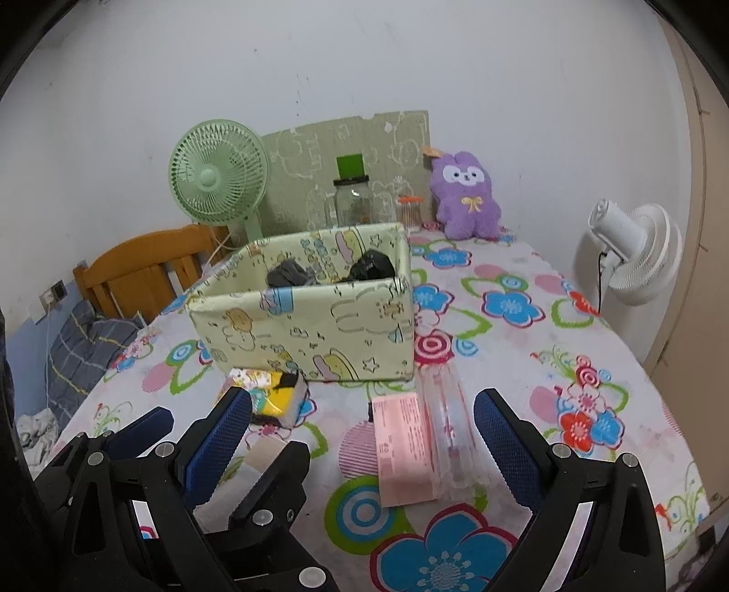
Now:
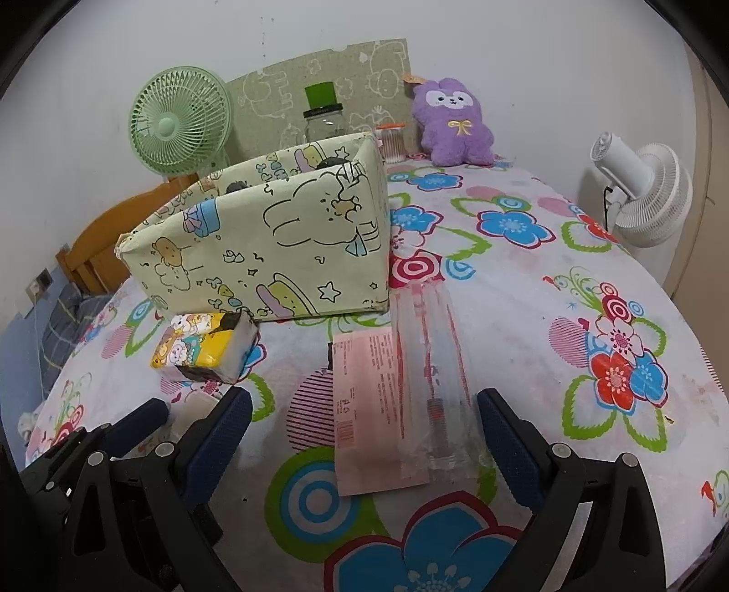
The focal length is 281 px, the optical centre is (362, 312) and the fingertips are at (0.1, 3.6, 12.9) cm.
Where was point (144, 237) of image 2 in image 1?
[219, 303]
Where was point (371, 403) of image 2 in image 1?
[403, 446]
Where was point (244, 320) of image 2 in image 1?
[300, 380]
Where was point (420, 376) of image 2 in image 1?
[442, 431]
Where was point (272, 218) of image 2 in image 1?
[337, 311]
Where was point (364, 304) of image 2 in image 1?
[395, 375]
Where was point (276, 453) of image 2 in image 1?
[331, 480]
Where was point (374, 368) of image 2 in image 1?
[404, 422]
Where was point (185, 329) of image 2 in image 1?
[245, 381]
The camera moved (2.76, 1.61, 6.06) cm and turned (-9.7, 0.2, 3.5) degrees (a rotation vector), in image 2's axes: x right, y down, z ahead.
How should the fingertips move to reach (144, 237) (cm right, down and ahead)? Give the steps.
In image 1: (219, 303)
Lens distortion: too large to triangulate
Estimated depth ≈ 14.0 cm
Right of the camera ≈ -14.5 cm
Down from the camera ≈ -5.0 cm
From the fingertips = (right, down, depth) − fingertips = (-14.5, -5.0, 14.0) − (0.1, 3.6, 12.9) = (-14.6, -8.6, 1.1) cm
Is that point where the fingertips would close? no
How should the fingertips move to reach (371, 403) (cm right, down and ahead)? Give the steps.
In image 1: (403, 446)
Lens distortion: too large to triangulate
Estimated depth ≈ 13.1 cm
Right of the camera ≈ 0.4 cm
Down from the camera ≈ 4.4 cm
From the fingertips = (right, down, depth) − fingertips = (0.4, 4.4, 13.1) − (0.1, 3.6, 12.9) = (0.3, 0.8, 0.2) cm
Is that point where the fingertips would close? yes
